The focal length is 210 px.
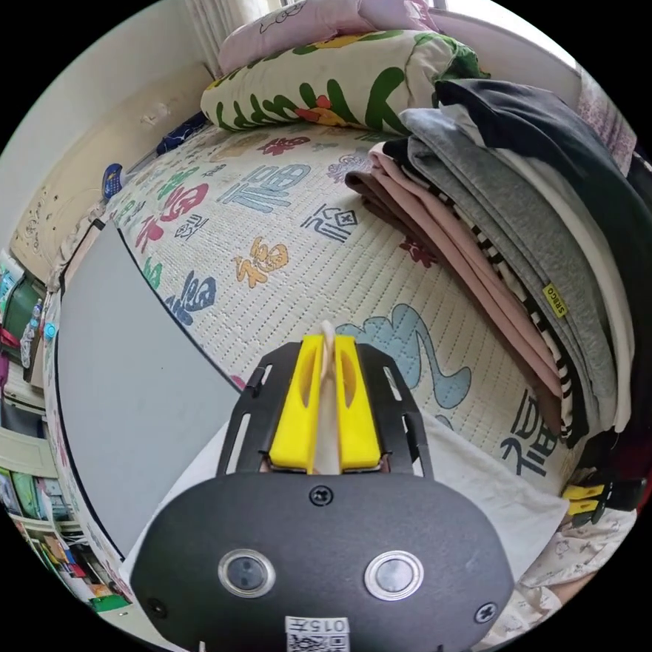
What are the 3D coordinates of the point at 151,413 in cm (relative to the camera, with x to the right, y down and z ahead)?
(-27.9, 13.6, 24.3)

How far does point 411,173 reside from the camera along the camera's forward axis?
24.9 centimetres

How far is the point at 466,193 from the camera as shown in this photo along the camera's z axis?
0.194 meters

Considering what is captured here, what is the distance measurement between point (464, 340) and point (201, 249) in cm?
50.0

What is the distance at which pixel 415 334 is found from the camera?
0.257 m

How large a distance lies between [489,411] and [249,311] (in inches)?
14.43

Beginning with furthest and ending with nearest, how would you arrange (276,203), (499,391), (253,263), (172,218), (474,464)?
(172,218), (276,203), (253,263), (499,391), (474,464)

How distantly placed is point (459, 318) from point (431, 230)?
133 mm

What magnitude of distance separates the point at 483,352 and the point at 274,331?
0.959 ft

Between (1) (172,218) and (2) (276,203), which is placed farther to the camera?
(1) (172,218)

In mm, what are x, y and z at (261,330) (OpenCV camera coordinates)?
(-91, 6, 285)

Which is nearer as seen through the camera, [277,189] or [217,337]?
[217,337]

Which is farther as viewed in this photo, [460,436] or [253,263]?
[253,263]

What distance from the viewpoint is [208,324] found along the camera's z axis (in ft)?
0.989

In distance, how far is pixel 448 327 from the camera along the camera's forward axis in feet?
0.833

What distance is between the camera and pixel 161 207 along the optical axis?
0.533 metres

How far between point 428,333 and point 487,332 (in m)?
0.096

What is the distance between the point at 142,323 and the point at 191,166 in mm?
834

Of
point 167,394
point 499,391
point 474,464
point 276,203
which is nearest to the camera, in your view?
point 474,464

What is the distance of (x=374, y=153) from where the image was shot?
271 mm

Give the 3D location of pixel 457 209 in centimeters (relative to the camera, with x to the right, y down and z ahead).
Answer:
(18.0, -16.1, 22.6)

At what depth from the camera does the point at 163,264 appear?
0.385 meters

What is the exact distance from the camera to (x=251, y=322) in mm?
292
